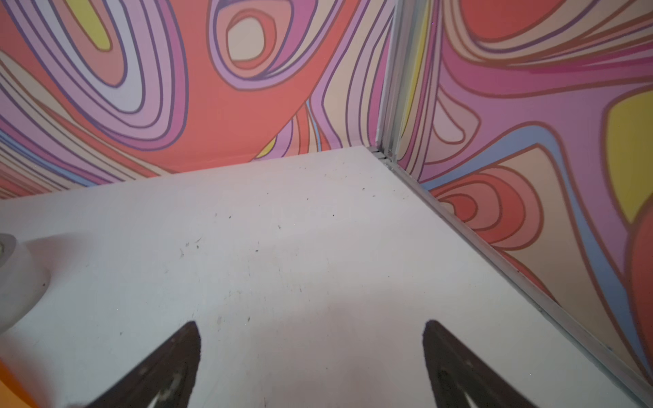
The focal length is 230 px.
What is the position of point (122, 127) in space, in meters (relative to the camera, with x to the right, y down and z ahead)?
(-0.318, -0.117, 0.374)

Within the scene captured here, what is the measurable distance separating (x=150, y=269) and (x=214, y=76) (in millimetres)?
290

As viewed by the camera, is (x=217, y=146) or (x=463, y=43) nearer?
(x=463, y=43)

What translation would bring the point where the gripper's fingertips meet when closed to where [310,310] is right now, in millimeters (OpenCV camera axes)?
(-6, 41, 115)

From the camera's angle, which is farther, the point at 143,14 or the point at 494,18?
the point at 143,14

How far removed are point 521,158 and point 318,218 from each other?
0.784 feet

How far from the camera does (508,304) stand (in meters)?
0.214

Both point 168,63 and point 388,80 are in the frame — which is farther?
point 388,80

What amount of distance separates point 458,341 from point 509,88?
0.287 metres

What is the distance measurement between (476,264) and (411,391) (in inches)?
6.06

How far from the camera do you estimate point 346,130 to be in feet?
1.573

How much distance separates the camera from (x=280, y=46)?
375mm

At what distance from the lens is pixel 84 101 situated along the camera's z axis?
13.59 inches

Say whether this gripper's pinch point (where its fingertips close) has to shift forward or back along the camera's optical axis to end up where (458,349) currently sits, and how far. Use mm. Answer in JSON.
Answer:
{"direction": "back", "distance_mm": 21}

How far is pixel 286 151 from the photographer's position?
0.471 meters

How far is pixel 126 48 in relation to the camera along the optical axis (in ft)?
1.075

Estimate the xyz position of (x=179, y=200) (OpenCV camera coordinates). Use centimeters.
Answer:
(-20.7, -0.4, 34.5)

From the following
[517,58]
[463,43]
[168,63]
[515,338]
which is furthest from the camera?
[168,63]

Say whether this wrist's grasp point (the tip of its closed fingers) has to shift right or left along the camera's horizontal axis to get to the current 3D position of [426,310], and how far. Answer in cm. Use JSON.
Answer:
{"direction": "right", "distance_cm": 10.0}

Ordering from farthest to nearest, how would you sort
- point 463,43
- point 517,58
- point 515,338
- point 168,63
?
1. point 168,63
2. point 463,43
3. point 517,58
4. point 515,338

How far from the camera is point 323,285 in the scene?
0.230 meters

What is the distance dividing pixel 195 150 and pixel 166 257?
229mm

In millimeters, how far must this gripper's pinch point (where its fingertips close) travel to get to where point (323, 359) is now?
105

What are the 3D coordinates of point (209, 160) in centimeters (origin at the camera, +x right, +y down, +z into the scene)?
(-20.6, -7.7, 44.1)

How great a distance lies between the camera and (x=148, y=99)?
1.198 feet

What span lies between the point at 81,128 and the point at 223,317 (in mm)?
386

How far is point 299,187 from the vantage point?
0.370 metres
